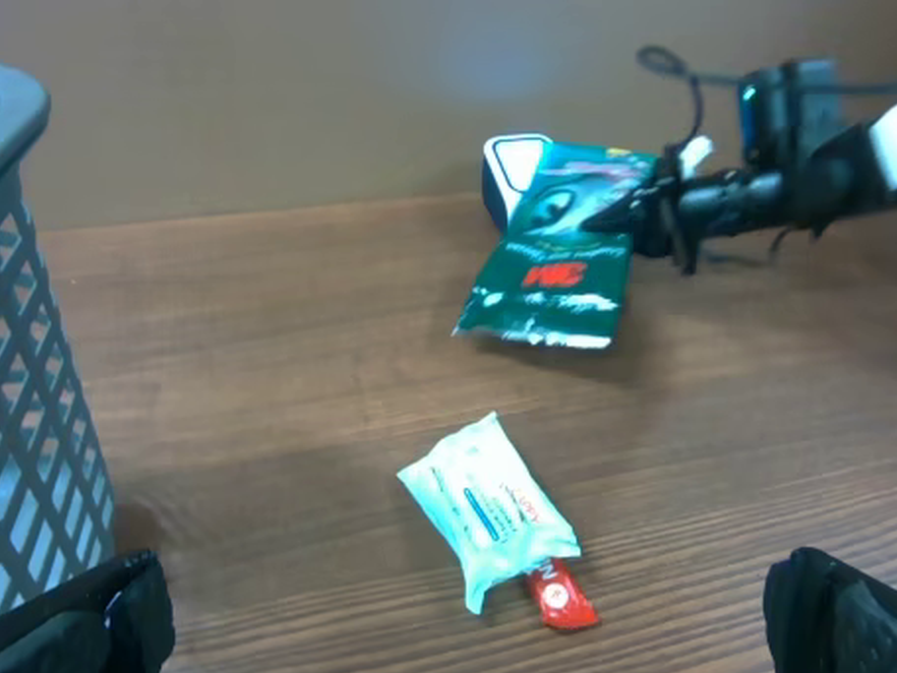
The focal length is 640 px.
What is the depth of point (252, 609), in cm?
38.5
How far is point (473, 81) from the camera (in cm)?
72.1
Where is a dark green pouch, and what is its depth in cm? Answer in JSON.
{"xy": [547, 292], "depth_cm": 56.2}
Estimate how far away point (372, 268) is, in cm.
66.8
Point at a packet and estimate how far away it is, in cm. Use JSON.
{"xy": [496, 518], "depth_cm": 40.1}
